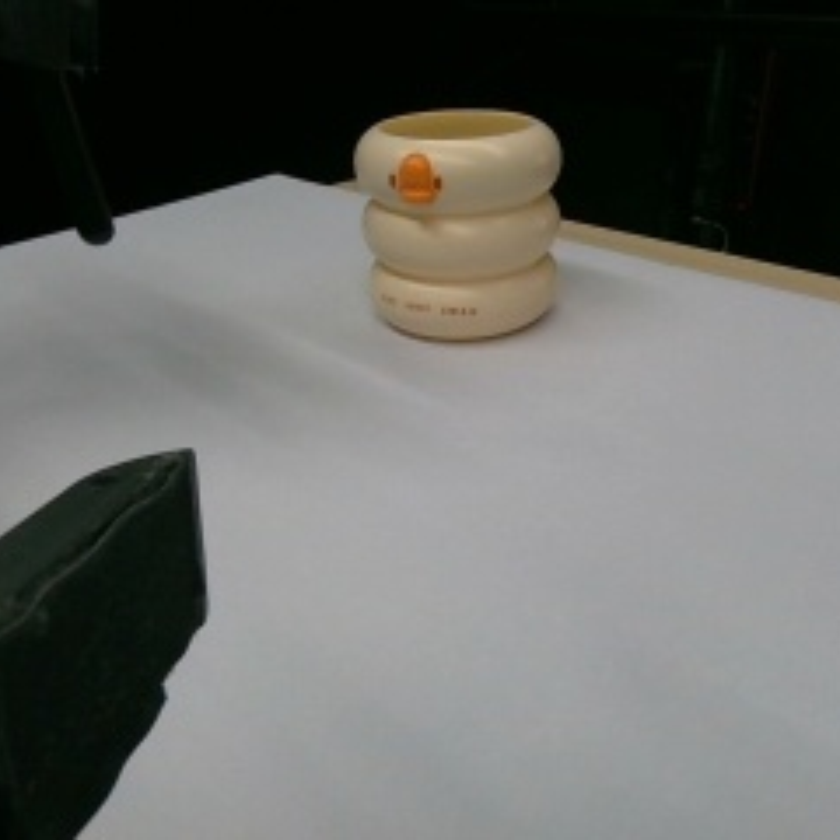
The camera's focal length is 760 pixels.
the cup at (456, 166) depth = 34.1 cm
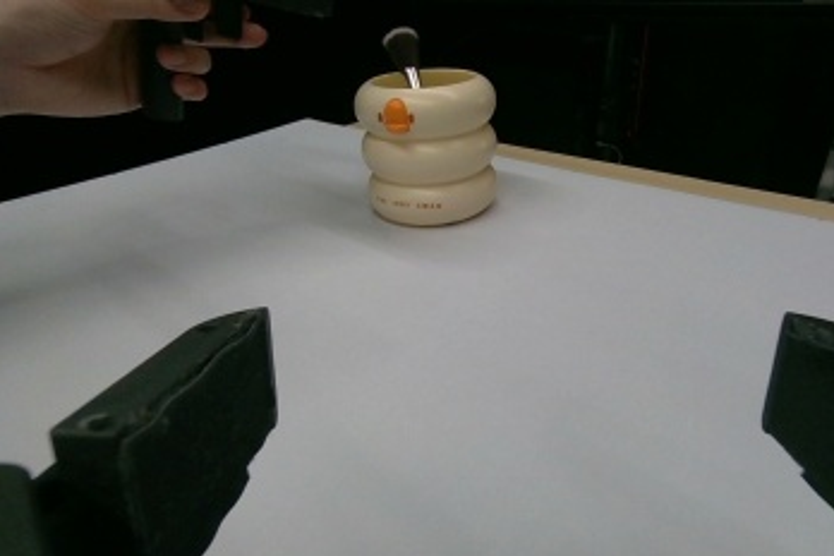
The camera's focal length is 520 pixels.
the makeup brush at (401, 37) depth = 39.2 cm
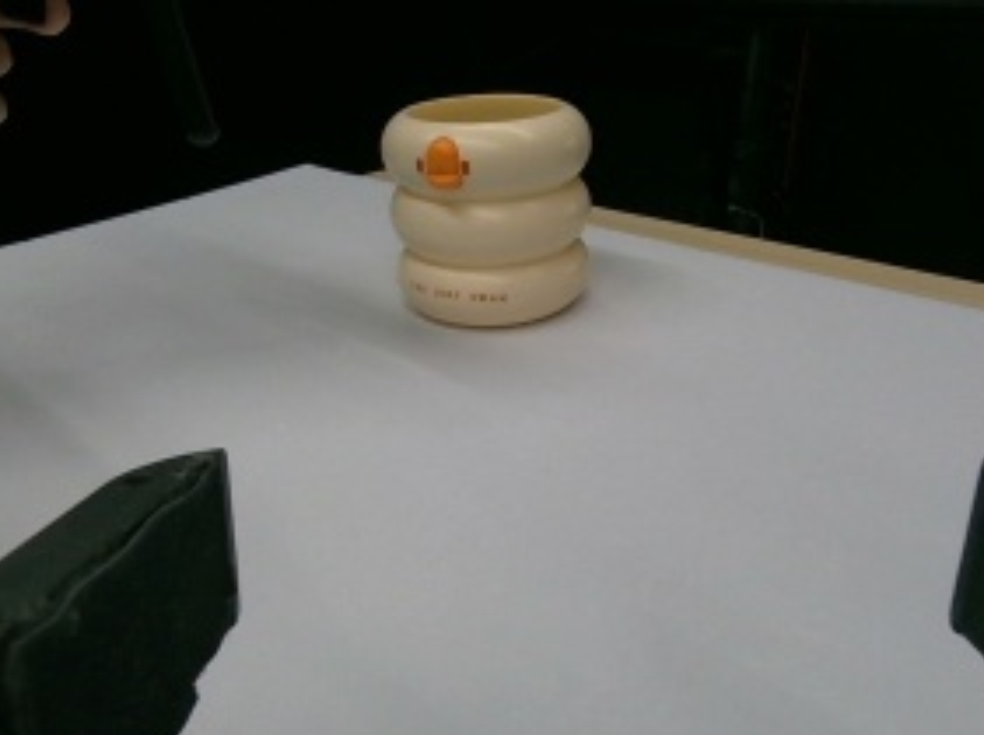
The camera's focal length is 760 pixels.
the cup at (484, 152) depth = 33.7 cm
